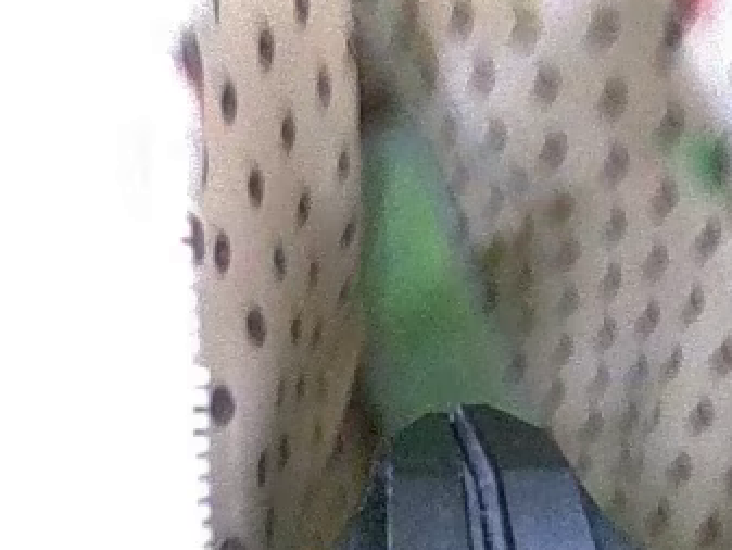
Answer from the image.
### If I'm looking through this camera, how far away is the surface at (437, 522)? Reply in plain English.
The range from the camera to the surface at (437, 522) is 6.5 cm.

### What distance is the surface at (405, 538) from the camera at? Reply in plain English.
Measured from the camera, the surface at (405, 538) is 6.3 cm away.

### What's the z-distance of the surface at (392, 520) from the camera? Reply in plain English.
Seen from the camera, the surface at (392, 520) lies at a depth of 6.5 cm.

### Estimate how far from the lens the surface at (557, 283) is. Reply in plain English.
The distance between the camera and the surface at (557, 283) comes out to 12.9 cm.

### So how far away from us is the surface at (637, 290) in this picture? Reply in plain English.
The distance between the lens and the surface at (637, 290) is 11.4 cm.

### The surface at (557, 283) and the surface at (594, 190): distance? Reply in plain English.
Going straight from the surface at (557, 283) to the surface at (594, 190) covers 1.7 cm.

### The surface at (637, 290) to the surface at (437, 522), how far? Reply in plain English.
The surface at (637, 290) and the surface at (437, 522) sit about 6.0 cm from each other.

### How far does the surface at (594, 190) lie from the point of view of this shot? Reply in plain English.
The surface at (594, 190) sits 11.9 cm from the camera.

